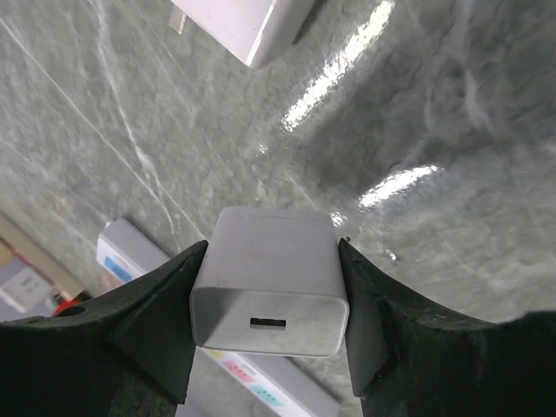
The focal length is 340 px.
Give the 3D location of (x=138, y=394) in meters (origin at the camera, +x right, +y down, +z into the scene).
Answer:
(-0.034, 0.044, 0.078)

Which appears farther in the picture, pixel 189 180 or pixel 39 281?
pixel 39 281

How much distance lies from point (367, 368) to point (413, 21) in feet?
0.361

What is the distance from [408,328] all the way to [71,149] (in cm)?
33.2

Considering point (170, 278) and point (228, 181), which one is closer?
point (170, 278)

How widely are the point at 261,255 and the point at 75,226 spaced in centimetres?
41.1

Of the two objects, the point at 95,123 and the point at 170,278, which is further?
the point at 95,123

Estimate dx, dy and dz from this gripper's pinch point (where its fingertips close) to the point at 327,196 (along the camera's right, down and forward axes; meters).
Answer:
(0.029, -0.024, 0.034)

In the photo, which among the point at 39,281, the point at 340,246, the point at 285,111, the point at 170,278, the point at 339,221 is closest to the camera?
the point at 170,278

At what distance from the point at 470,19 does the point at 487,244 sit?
95mm

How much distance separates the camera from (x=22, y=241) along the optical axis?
0.606 m

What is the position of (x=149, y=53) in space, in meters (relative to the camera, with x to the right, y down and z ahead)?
(-0.073, -0.083, 0.183)

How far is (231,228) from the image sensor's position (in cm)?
13.8

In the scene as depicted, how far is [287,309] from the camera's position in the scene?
0.365 ft

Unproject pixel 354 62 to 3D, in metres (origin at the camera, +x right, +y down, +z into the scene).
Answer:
(0.027, -0.056, 0.132)

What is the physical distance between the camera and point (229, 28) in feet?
0.383

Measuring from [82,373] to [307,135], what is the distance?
5.22 inches

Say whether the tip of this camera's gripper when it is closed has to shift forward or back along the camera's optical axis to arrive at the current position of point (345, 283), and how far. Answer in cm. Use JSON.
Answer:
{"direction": "back", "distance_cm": 3.0}

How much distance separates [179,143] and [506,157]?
0.586 feet

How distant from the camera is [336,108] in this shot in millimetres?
148

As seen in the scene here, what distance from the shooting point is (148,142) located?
23.7cm

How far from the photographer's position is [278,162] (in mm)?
186

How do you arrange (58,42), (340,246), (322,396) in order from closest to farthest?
1. (340,246)
2. (58,42)
3. (322,396)

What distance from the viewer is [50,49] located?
225 mm

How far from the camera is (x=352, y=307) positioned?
0.363 ft

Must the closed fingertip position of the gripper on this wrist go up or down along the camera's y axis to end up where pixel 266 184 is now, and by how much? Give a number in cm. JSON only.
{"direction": "up", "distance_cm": 3.2}

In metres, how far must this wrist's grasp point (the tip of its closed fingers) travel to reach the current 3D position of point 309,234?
0.022
